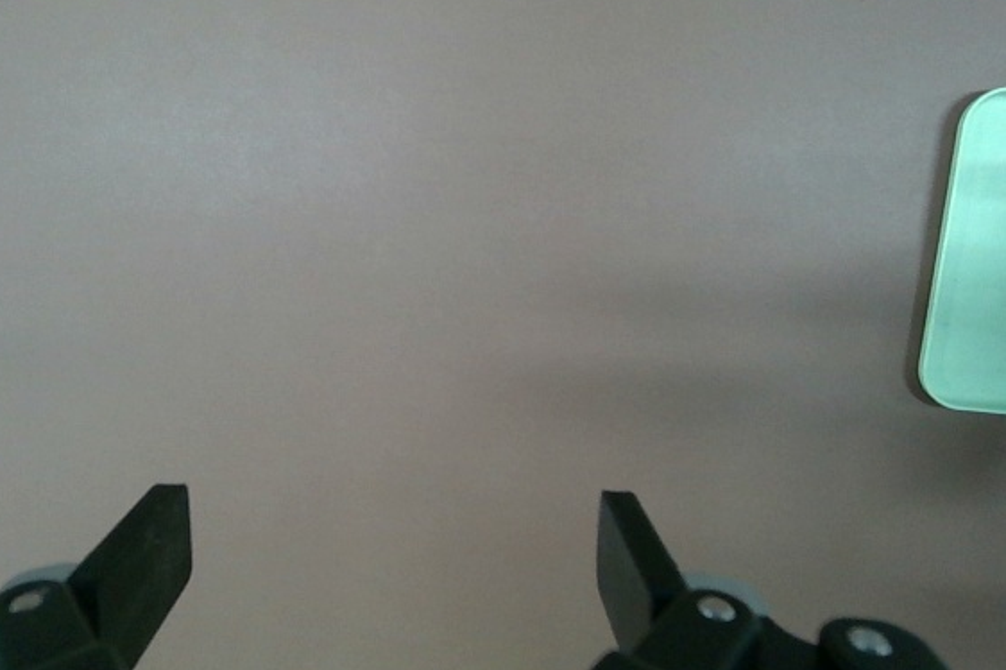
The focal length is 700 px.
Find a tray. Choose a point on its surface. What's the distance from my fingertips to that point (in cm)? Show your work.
Where the fingertips would meet: at (395, 530), depth ≈ 16.4 cm
Tray: at (971, 260), depth ≈ 57.1 cm
Forward = object depth − fingertip depth = 57.1 − 16.4 = 40.7 cm
Right of the fingertips ≈ 45.3 cm
Down from the fingertips ≈ -6.8 cm
Distance = √(forward² + right² + down²) = √(40.7² + 45.3² + (-6.8)²) = 61.3 cm
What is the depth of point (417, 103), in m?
0.580
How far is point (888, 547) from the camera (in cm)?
59.6
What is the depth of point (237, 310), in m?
0.600
